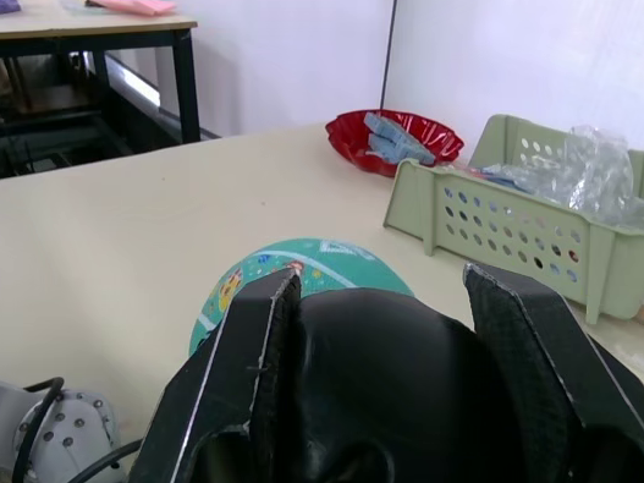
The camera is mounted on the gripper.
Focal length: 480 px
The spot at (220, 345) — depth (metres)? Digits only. 0.066
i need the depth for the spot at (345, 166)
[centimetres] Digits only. 78.9
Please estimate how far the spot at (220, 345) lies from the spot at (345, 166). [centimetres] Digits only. 73.8
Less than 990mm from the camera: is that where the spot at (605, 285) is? yes
